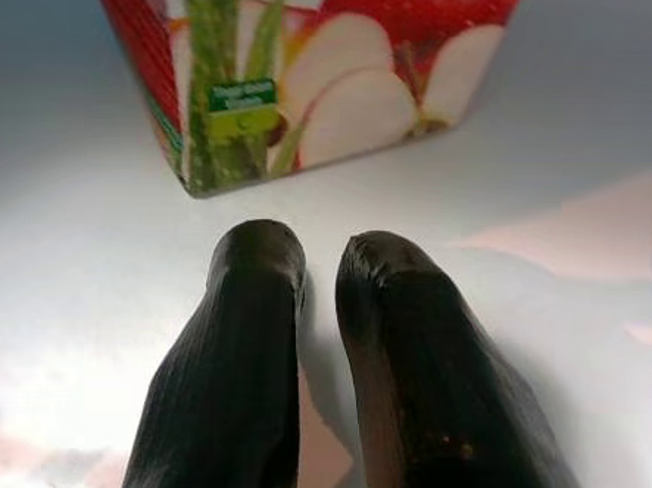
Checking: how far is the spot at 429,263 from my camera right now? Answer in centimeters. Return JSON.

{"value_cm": 8.7}

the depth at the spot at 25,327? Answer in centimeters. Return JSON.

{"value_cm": 10.8}

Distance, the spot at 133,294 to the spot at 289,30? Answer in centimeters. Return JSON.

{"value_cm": 5.9}

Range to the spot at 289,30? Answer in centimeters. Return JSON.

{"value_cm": 10.4}

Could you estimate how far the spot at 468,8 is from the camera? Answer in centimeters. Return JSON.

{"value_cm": 12.3}

